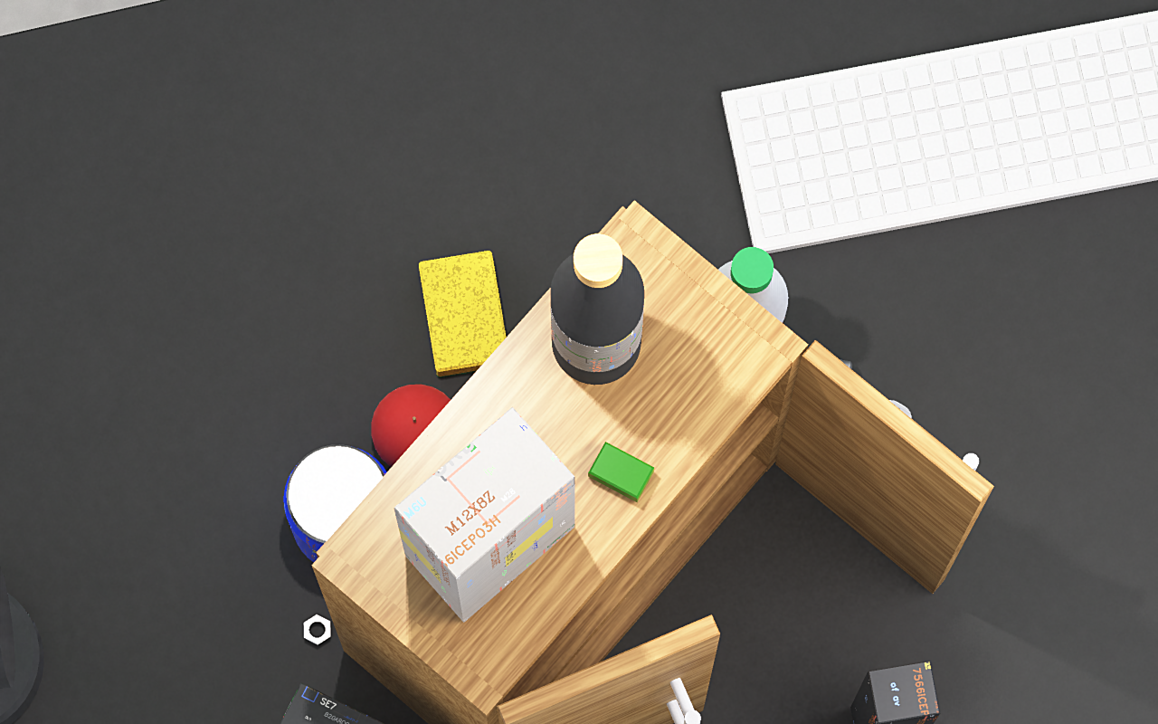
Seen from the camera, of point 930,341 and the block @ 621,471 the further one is point 930,341.
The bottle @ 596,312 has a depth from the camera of 2.58 m.
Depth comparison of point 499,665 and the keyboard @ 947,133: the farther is the keyboard @ 947,133.
